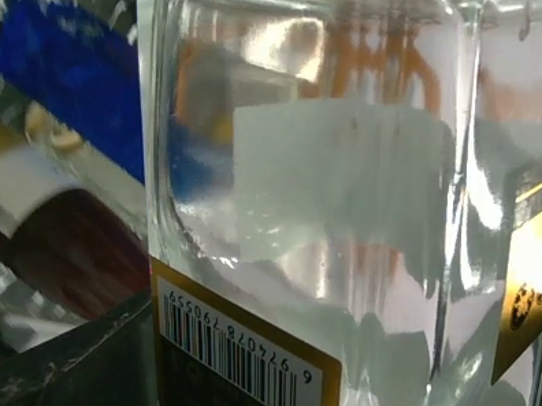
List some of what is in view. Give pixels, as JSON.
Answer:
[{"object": "barcode label", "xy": [237, 358]}]

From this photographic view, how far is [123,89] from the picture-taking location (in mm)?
416

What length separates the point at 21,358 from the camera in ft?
0.29

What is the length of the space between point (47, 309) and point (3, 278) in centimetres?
12.8

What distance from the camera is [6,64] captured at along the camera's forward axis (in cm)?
45.4

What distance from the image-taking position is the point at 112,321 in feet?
0.34

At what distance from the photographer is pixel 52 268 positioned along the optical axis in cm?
42.0

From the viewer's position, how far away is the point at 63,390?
7.4 cm

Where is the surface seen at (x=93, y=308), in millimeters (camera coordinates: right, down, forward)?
(-116, 70, 419)

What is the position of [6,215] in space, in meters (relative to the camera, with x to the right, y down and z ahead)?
(-0.172, 0.008, 0.423)

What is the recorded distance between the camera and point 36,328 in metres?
0.76

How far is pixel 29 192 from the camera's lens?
42.8cm

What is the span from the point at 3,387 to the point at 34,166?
15.66 inches
